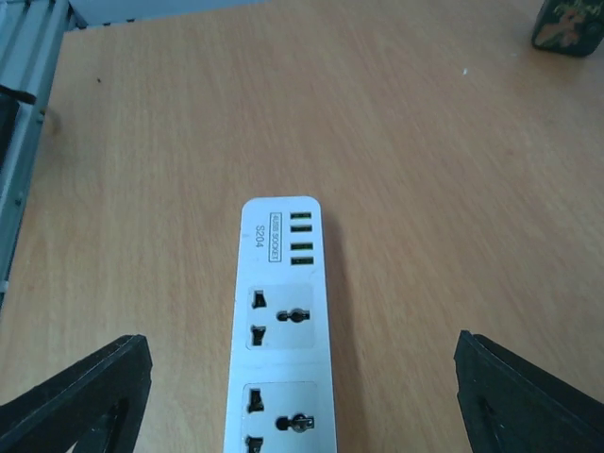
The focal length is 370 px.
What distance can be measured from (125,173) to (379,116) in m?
0.216

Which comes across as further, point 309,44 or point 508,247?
point 309,44

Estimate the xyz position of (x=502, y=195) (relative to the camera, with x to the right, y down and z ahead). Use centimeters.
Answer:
(14.7, -2.0, 26.6)

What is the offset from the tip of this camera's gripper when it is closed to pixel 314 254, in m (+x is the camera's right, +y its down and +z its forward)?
(0.008, -0.017, 0.115)

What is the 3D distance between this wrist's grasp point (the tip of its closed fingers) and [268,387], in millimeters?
88

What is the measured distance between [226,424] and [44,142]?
290 millimetres

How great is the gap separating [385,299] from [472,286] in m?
0.055

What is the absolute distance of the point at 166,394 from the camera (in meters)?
0.199

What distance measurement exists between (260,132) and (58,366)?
216 mm

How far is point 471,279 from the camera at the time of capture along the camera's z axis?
0.755 ft

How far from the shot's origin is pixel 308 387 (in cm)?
17.0

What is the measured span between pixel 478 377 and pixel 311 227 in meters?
0.147

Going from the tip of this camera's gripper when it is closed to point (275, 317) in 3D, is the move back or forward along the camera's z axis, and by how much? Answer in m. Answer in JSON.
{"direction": "forward", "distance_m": 0.095}

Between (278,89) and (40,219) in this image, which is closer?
(40,219)

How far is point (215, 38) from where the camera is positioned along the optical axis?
1.319 ft

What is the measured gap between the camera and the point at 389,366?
0.203m

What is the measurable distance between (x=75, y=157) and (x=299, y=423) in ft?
0.904

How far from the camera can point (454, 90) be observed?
0.337 m

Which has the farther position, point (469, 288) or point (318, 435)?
point (469, 288)

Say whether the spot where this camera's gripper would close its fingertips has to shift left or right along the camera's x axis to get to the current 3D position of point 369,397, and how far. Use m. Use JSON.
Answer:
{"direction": "right", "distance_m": 0.036}

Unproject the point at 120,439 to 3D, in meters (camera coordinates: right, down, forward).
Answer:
(-0.039, 0.047, 0.080)

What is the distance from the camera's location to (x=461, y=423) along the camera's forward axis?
18.6cm

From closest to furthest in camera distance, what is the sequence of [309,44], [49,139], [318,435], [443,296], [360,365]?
[318,435], [360,365], [443,296], [49,139], [309,44]

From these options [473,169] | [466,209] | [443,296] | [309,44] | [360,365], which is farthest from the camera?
[309,44]

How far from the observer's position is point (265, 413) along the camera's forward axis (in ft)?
0.541

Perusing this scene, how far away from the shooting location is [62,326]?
0.730 ft

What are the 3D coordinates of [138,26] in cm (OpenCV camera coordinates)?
(-18.6, -22.7, 42.4)
